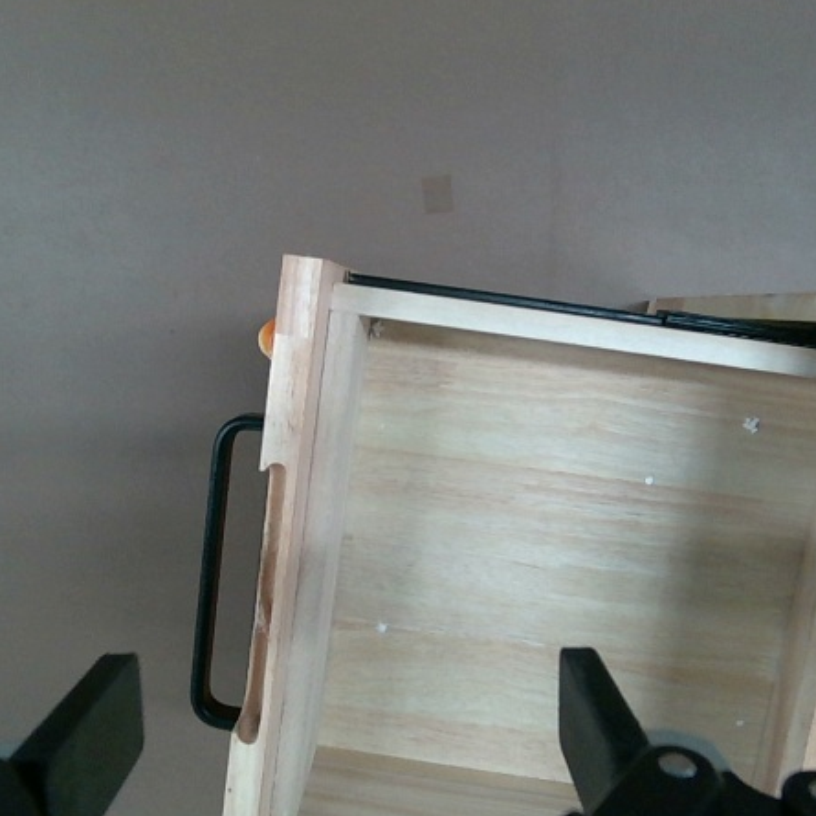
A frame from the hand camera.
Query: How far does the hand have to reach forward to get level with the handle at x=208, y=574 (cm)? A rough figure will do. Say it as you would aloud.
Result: nineteen centimetres
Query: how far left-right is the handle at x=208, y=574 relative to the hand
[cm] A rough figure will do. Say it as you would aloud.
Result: left: eight centimetres
